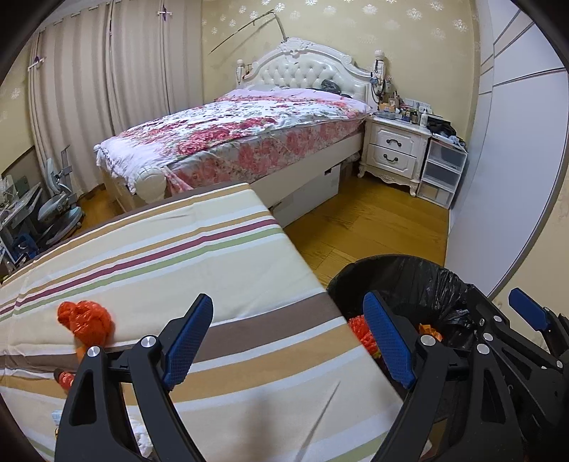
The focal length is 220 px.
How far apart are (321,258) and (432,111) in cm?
169.8

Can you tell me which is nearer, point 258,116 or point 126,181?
point 126,181

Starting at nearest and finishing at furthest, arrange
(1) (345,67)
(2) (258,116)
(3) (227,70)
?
1. (2) (258,116)
2. (1) (345,67)
3. (3) (227,70)

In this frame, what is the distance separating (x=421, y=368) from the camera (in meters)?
0.056

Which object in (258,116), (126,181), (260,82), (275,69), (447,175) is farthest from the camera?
(260,82)

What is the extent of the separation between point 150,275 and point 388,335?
0.241 meters

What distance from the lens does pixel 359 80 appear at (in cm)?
156.0

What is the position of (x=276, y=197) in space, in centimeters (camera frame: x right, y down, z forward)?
(-5.0, -20.1, 103.3)

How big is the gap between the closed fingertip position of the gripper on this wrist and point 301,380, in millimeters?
71

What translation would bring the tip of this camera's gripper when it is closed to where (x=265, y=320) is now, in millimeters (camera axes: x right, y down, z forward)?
(-19, 35, 47)

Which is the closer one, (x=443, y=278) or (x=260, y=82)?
(x=443, y=278)

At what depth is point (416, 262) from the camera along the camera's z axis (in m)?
0.321

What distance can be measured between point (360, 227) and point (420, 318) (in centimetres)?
103.8

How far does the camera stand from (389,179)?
1625 mm

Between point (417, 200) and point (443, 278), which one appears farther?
point (417, 200)

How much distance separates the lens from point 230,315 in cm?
18.1

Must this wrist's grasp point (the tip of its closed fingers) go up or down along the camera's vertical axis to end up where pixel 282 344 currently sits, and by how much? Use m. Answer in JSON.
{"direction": "down", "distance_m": 0.049}

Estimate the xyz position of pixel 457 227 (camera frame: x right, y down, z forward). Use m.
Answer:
(1.039, -0.072, 1.039)

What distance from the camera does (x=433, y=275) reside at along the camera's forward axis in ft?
0.994

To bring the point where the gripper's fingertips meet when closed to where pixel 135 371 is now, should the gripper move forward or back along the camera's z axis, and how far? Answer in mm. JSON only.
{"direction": "back", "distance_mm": 81}

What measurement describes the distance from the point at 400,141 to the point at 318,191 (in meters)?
0.800

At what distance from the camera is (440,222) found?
4.317ft

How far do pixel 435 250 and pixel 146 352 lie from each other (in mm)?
1416

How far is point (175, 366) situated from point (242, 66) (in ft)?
10.477

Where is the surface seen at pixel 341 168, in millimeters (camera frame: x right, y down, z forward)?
(400, -525, 1530)

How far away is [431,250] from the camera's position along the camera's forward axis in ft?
3.644

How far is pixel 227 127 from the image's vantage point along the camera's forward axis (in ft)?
2.421
